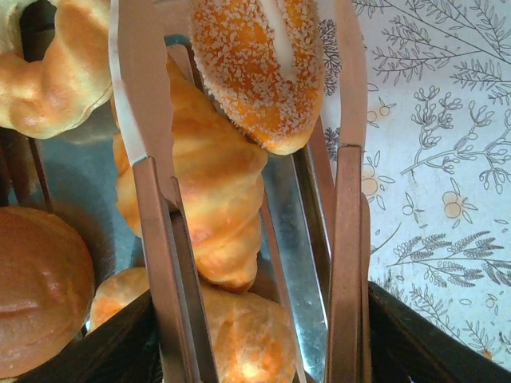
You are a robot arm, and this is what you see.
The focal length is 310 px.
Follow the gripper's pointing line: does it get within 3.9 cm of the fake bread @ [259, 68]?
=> nope
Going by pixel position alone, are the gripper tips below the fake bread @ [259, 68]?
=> yep
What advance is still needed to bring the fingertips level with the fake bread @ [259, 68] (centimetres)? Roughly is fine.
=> approx. 8 cm
